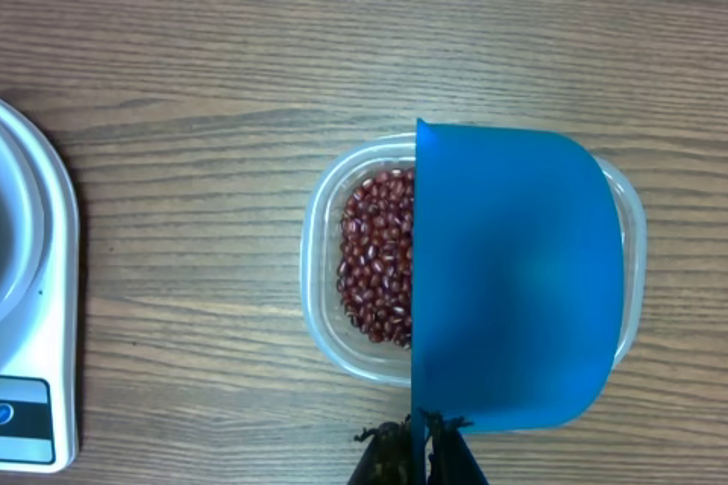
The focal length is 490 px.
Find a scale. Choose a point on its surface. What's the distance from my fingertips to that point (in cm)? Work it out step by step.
Where the fingertips would meet: pixel (430, 451), depth ≈ 9.5 cm
Scale: pixel (12, 355), depth ≈ 27.9 cm
Ahead = object depth - fingertip depth = 27.9 - 9.5 = 18.4 cm
Right of the fingertips ≈ -23.9 cm
Down from the fingertips ≈ 1.4 cm
Total distance = √(ahead² + right² + down²) = √(18.4² + (-23.9)² + 1.4²) = 30.2 cm
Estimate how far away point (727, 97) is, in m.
0.297
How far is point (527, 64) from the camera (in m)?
0.292
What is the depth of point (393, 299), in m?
0.254
